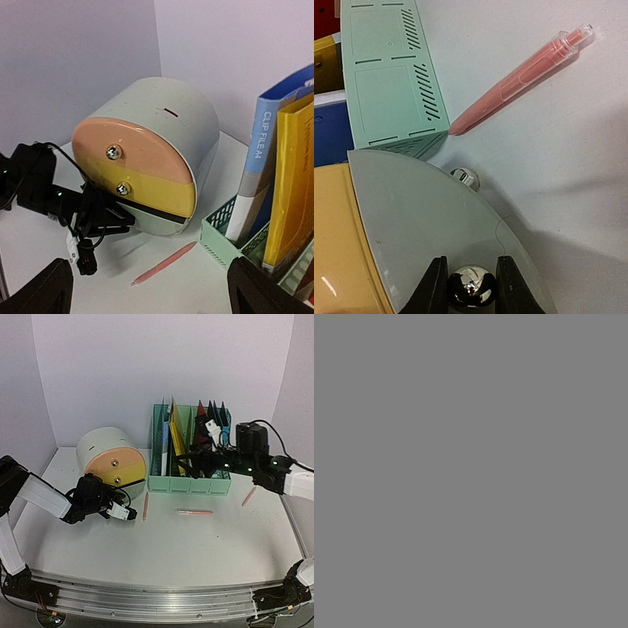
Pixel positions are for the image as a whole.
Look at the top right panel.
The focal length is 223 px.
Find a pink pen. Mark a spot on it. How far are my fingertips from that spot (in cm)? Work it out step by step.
Where the fingertips would meet: pixel (470, 268), depth ≈ 9.3 cm
Pink pen: pixel (520, 82), depth ≈ 10.8 cm
Ahead = object depth − fingertip depth = 10.8 − 9.3 = 1.5 cm
Right of the fingertips ≈ 2.5 cm
Down from the fingertips ≈ -8.9 cm
Total distance = √(ahead² + right² + down²) = √(1.5² + 2.5² + (-8.9)²) = 9.4 cm
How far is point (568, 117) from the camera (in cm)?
9.6
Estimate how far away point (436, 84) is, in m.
0.210
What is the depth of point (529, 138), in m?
0.122
